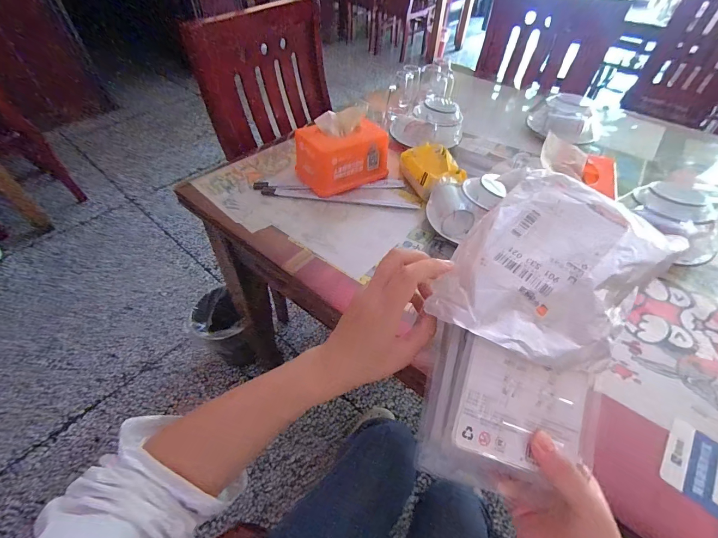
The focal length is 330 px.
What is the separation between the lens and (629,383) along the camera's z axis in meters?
0.39

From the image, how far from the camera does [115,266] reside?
1.48m

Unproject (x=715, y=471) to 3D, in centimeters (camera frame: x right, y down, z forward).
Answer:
(35.9, 20.4, 33.3)

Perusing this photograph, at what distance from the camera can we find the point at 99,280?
1.40m

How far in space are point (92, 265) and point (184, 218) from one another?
421 mm

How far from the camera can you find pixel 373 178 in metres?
0.63

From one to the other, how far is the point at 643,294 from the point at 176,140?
96.19 inches

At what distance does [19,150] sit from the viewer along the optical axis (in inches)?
44.80

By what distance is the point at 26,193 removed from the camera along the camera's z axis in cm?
136.1

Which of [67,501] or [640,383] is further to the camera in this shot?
[640,383]

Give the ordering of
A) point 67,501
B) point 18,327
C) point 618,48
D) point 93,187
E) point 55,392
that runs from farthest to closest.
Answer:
1. point 93,187
2. point 618,48
3. point 18,327
4. point 55,392
5. point 67,501

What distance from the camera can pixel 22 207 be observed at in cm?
136.2

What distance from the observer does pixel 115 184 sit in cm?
191.9

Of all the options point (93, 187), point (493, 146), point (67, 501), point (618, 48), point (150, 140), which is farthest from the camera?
point (150, 140)

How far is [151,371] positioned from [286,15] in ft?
3.67

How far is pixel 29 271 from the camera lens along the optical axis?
1300mm

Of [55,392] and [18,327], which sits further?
[18,327]

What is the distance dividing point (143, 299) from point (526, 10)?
1.64 m

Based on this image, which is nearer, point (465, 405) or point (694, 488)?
point (465, 405)

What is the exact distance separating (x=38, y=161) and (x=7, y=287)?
49.3 cm

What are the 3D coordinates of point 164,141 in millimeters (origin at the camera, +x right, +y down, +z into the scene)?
(-1230, -807, 2086)

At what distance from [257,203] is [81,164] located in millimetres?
1825

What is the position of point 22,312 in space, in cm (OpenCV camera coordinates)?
(-123.2, 15.9, 121.0)
